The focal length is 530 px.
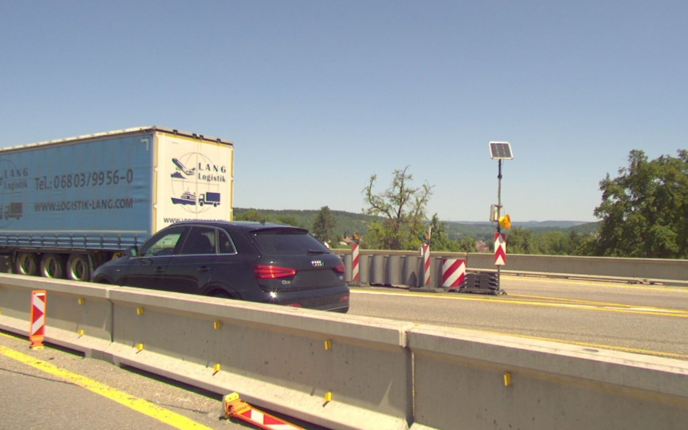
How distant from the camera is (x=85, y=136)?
14508 millimetres

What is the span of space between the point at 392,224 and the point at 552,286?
131 ft

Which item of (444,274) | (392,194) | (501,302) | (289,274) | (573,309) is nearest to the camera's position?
(289,274)

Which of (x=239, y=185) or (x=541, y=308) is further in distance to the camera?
(x=239, y=185)

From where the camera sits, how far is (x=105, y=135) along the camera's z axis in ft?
46.1

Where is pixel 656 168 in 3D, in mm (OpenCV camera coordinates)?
(28701, -4149, 47505)

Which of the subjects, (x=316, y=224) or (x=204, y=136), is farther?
(x=204, y=136)

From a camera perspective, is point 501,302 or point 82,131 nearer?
point 501,302

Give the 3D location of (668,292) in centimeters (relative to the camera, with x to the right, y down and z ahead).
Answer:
(896, 207, 1425)

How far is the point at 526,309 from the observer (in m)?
10.1

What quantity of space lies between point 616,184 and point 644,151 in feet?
12.4

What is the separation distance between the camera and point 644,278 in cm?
1679

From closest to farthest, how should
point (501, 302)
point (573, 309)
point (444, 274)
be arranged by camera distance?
1. point (573, 309)
2. point (501, 302)
3. point (444, 274)

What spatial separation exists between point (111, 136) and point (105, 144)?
1.10 ft

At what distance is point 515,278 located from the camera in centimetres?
1956

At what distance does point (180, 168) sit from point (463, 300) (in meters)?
7.32

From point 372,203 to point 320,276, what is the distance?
50.6 meters

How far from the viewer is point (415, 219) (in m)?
55.7

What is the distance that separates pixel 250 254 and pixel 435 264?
8.02m

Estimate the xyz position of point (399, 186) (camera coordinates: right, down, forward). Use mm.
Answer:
(5862, -2895, 55954)

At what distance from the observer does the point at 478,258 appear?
21704mm

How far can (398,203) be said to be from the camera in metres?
56.0

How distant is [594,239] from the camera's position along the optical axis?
178 feet
